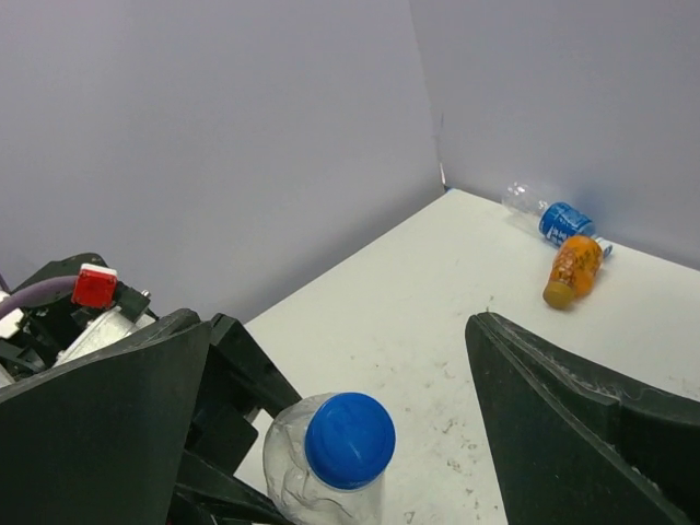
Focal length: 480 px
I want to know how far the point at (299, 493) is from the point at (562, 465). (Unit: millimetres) 146mm
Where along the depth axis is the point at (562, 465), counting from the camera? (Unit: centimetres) 8.7cm
